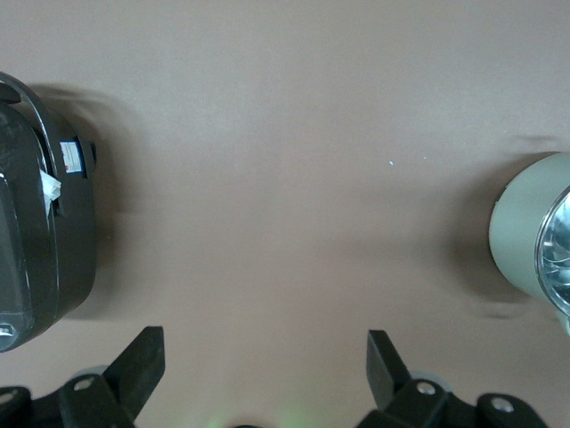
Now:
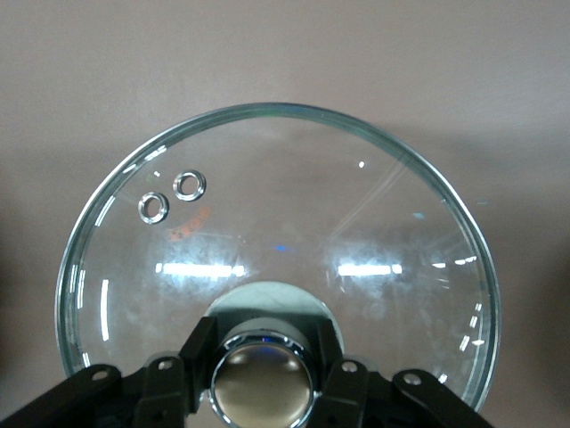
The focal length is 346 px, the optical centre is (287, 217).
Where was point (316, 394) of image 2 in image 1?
moved
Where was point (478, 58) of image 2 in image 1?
[425, 81]
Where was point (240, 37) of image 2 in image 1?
[302, 59]
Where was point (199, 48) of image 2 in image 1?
[278, 62]
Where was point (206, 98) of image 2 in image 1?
[279, 90]
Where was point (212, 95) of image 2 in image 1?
[283, 89]
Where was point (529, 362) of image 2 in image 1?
[449, 252]
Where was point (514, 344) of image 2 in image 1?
[441, 241]
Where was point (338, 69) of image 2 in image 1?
[353, 81]
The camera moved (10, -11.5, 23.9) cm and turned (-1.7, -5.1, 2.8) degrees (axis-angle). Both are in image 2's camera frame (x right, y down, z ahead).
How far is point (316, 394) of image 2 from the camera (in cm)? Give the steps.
In image 1: it moved, so can't triangulate
Depth by eye ~ 13.4 cm
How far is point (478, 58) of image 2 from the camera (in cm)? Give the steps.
In image 1: (425, 81)
Lens distortion: small
Corrected for the turn = (425, 81) rotated by (1.7, 5.1, -2.8) degrees = (457, 55)
Parallax in x = 457 - 478 = -21 px
Pixels from centre = 457 - 287 = 170 px
Depth = (focal length * move right - pixels from centre * move ahead) / parallax = (346 * 10 - 170 * 23.9) / (-21) = (3460 - 4063) / (-21) = -603 / (-21) = 28.7 cm
